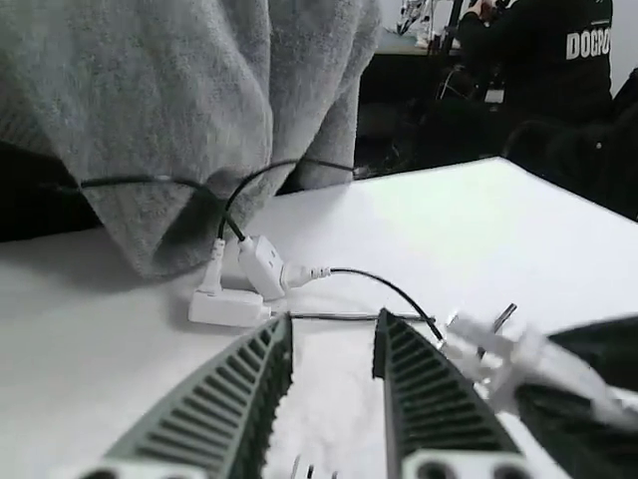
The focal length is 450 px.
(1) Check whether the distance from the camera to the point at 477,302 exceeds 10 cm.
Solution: yes
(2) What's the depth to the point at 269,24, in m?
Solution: 0.31 m, roughly.
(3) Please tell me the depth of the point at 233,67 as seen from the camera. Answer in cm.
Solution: About 29 cm from the camera.
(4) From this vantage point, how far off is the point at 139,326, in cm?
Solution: The depth is 28 cm.
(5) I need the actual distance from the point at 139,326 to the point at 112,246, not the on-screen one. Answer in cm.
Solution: The distance is about 9 cm.
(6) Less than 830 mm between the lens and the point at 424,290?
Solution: yes
